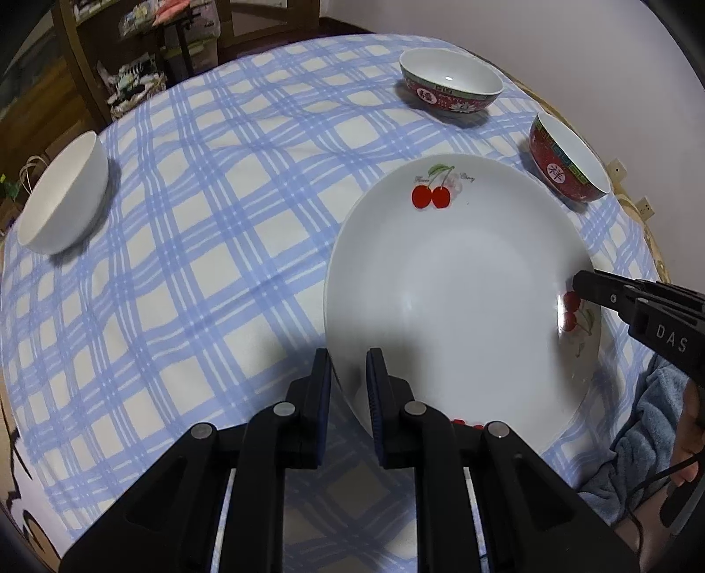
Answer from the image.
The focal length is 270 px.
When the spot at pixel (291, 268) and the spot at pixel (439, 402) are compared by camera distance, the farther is the spot at pixel (291, 268).
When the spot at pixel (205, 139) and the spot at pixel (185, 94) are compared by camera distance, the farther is the spot at pixel (185, 94).
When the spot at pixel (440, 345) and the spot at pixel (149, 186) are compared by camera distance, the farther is the spot at pixel (149, 186).
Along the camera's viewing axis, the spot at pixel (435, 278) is 158 mm out.
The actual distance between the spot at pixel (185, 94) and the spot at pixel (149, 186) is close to 160 mm.
